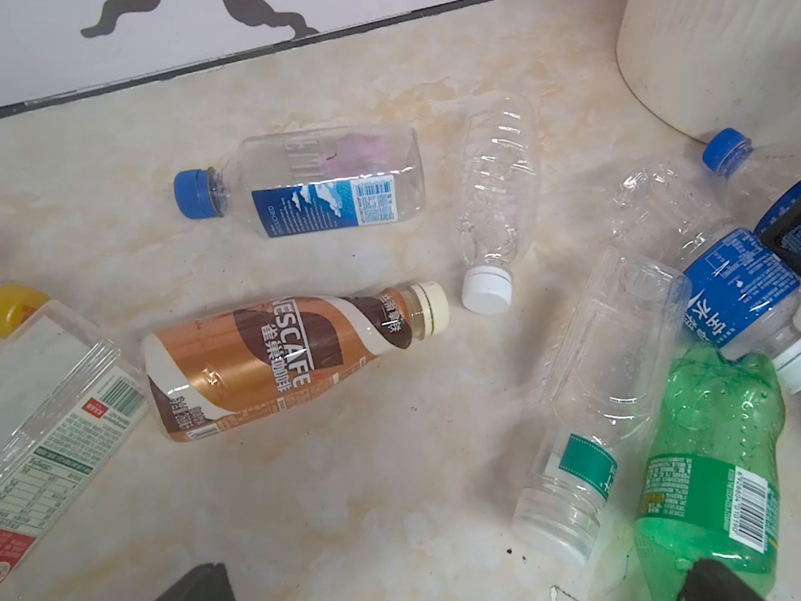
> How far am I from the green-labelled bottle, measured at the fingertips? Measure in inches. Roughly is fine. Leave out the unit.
7
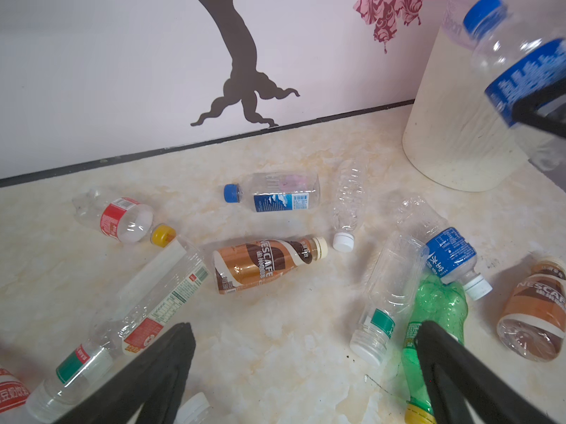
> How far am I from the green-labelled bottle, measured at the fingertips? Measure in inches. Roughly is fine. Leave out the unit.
11
